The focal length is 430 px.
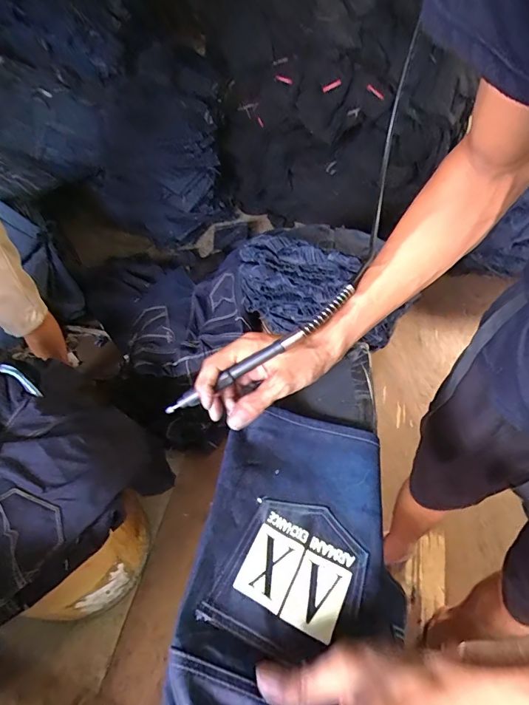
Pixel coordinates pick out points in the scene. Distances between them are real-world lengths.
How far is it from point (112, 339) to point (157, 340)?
24.37 inches

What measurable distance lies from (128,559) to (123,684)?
30.2 cm

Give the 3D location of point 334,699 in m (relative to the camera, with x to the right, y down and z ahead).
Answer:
(0.047, 0.235, 0.288)

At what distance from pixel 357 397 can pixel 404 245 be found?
17.2 centimetres

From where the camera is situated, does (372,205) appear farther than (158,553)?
Yes

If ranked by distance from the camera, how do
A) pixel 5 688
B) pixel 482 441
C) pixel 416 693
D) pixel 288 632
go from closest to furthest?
pixel 416 693 < pixel 288 632 < pixel 482 441 < pixel 5 688

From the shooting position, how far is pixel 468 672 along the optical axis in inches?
10.80

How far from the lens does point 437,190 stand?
421mm

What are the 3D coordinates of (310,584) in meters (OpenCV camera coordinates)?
(0.040, 0.202, 0.371)

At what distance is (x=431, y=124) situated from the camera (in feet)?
5.63

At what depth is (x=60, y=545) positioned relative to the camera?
737 mm

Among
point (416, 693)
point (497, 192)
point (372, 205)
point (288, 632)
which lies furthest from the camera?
point (372, 205)

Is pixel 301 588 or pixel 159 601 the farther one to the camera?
pixel 159 601

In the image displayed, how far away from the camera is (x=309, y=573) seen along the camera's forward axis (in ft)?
1.23

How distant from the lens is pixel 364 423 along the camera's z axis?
0.46 meters

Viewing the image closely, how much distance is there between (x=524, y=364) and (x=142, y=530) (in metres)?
1.11

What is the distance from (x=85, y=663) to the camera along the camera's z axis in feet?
3.57

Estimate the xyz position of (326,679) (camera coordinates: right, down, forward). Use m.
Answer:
(0.042, 0.222, 0.289)

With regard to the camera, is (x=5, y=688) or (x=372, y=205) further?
(x=372, y=205)

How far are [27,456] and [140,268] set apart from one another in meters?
1.17

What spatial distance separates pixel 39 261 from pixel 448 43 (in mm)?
1802

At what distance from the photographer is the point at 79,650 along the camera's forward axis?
3.642ft

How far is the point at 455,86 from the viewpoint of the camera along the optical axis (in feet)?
5.38
